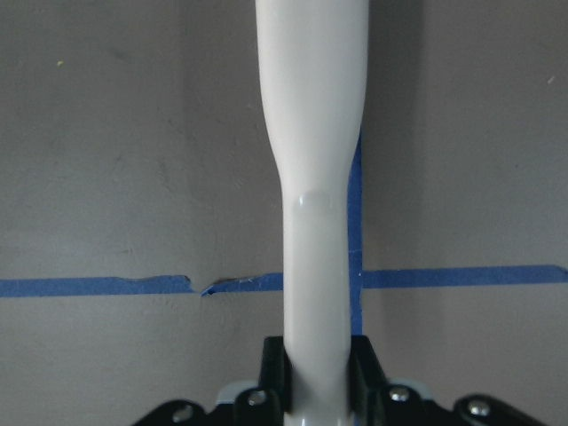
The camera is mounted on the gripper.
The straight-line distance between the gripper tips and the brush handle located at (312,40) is 0.118 meters.
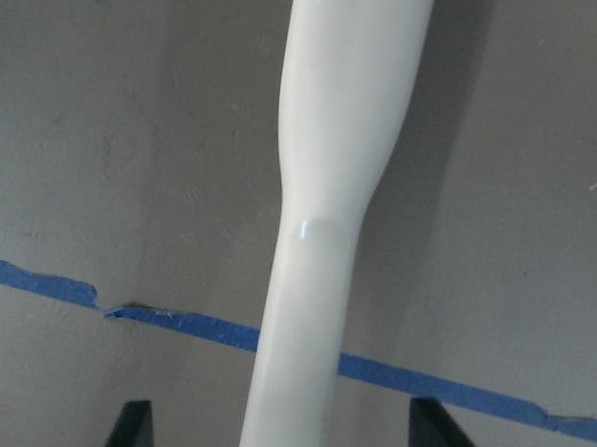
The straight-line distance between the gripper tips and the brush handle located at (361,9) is 0.121 meters.
